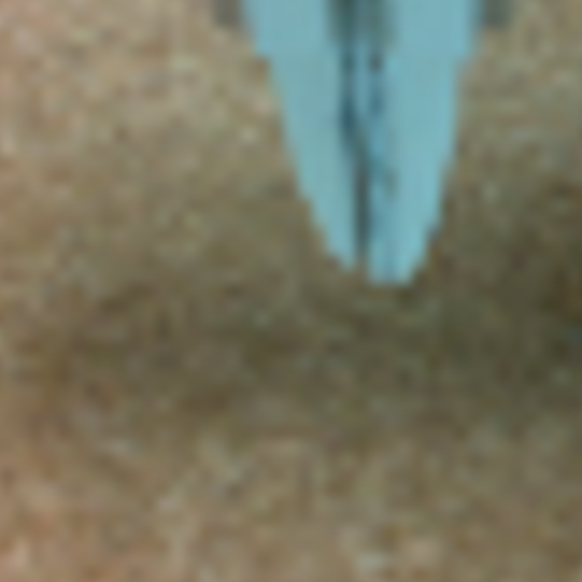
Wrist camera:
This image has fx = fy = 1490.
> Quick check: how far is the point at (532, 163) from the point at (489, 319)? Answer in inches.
1.2
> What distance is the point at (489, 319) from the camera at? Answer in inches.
10.2
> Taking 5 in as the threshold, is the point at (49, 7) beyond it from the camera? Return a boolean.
True
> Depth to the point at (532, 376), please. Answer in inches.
10.1
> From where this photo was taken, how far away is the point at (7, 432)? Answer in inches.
10.3
